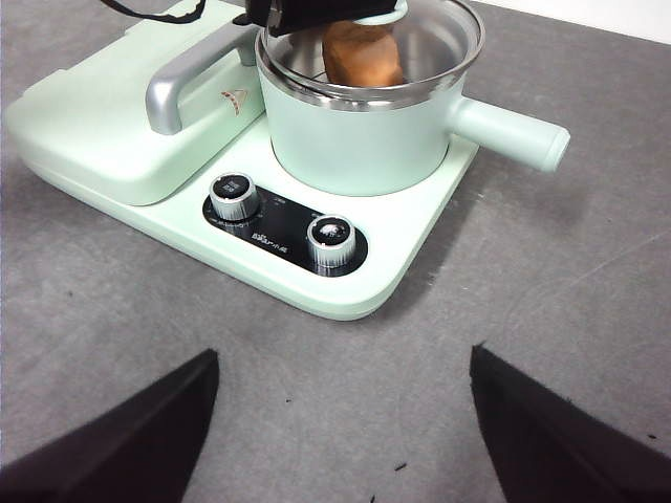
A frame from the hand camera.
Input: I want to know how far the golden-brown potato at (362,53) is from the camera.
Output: around 34.4 cm
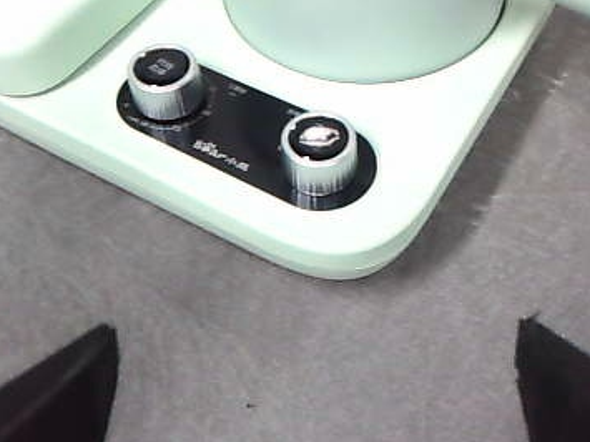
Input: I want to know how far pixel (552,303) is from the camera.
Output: around 35.4 cm
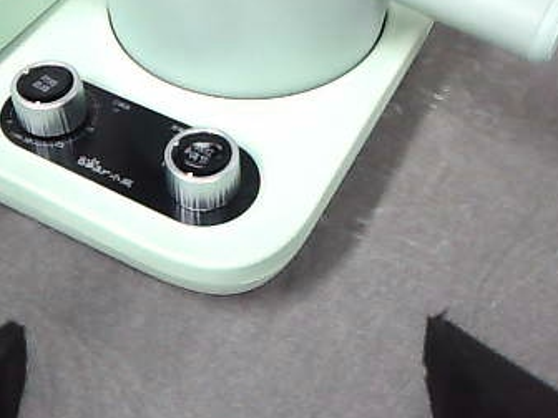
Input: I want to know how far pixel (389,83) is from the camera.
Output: around 38.3 cm
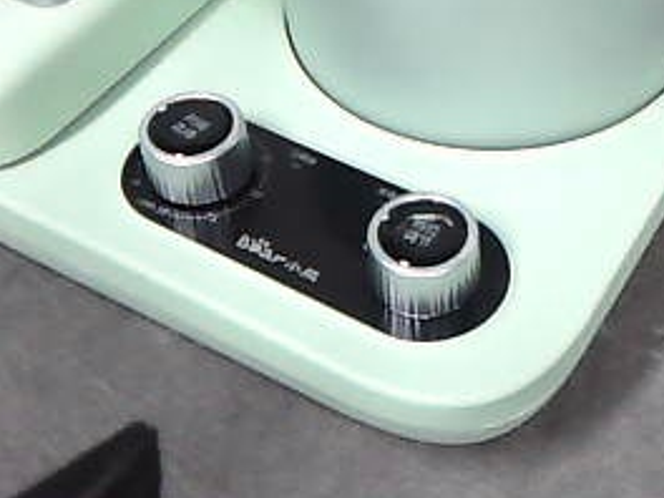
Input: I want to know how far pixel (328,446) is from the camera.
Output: around 37.3 cm
